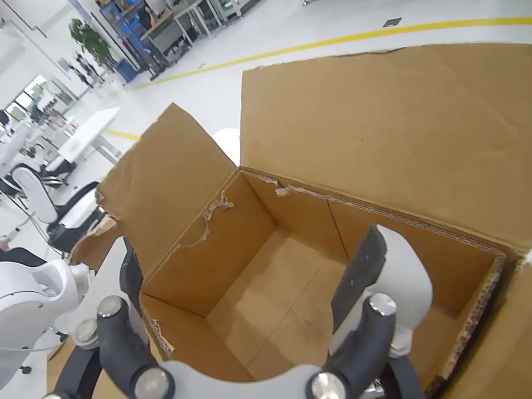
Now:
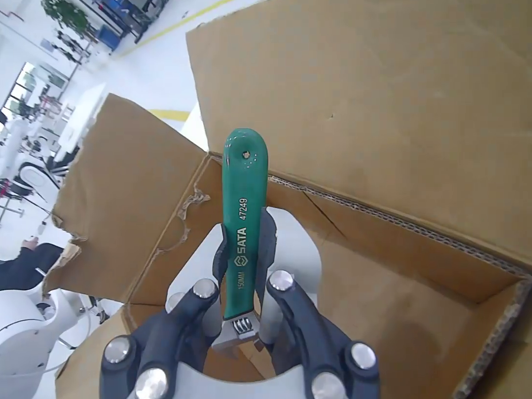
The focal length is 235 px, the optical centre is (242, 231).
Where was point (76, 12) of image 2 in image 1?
[100, 42]
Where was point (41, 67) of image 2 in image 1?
[52, 82]
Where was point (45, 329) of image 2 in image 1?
[49, 304]
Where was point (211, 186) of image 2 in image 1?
[235, 196]
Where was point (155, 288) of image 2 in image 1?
[166, 283]
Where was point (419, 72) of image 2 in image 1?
[427, 115]
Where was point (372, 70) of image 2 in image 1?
[395, 112]
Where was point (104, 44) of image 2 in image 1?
[120, 75]
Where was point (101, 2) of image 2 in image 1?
[126, 39]
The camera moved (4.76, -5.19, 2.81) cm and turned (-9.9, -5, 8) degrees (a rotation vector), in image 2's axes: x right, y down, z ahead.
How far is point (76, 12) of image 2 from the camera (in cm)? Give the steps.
Same point in image 1: (100, 42)
Lens distortion: too large to triangulate
Depth by eye: about 434.9 cm
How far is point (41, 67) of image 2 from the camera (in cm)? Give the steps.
Same point in image 1: (52, 82)
Lens distortion: too large to triangulate
Depth by eye: about 516.9 cm
